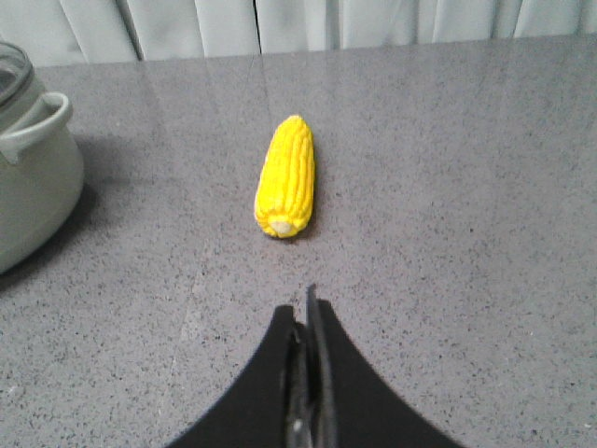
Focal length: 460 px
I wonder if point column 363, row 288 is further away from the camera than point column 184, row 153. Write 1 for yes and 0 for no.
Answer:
0
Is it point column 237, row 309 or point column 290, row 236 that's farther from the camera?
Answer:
point column 290, row 236
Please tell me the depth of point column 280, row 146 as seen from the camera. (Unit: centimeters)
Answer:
45.3
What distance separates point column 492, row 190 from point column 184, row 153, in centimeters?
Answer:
33.3
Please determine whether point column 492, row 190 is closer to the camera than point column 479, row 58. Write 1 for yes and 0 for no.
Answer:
1
